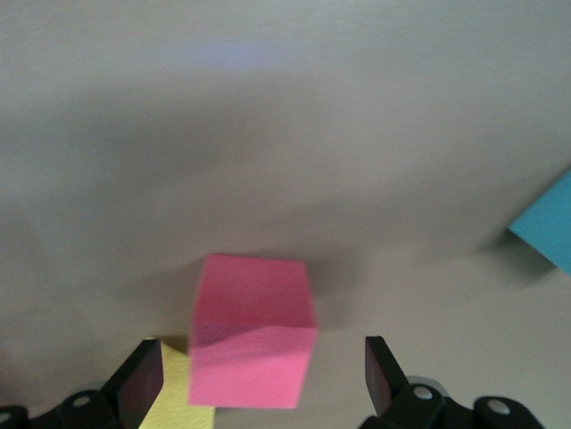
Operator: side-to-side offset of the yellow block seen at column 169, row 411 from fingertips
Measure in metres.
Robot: 0.061 m left
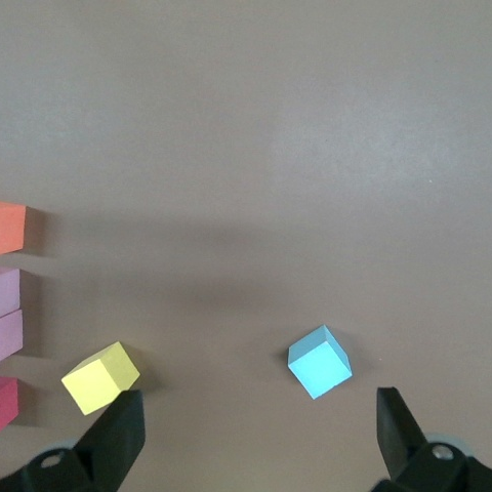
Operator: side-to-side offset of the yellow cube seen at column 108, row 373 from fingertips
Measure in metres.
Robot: 0.222 m left
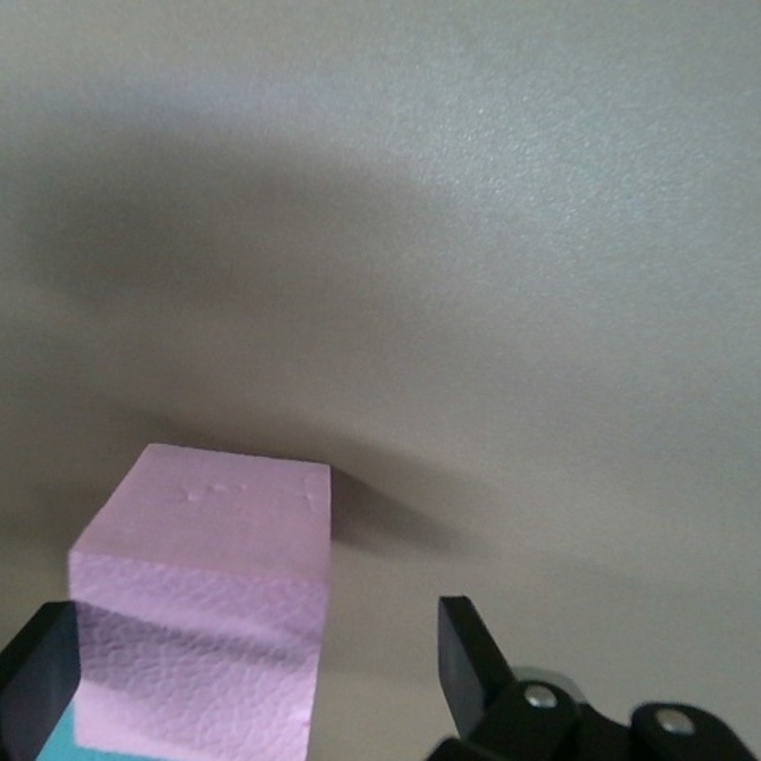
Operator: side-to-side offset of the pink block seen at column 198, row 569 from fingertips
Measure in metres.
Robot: 0.012 m left
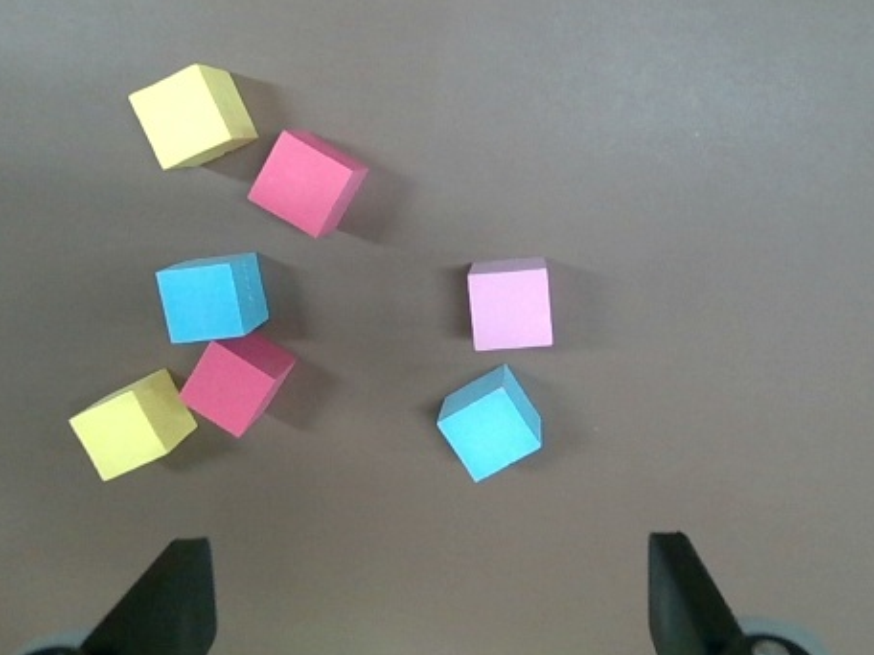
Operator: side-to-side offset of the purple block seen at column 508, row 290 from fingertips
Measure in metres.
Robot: 0.035 m right
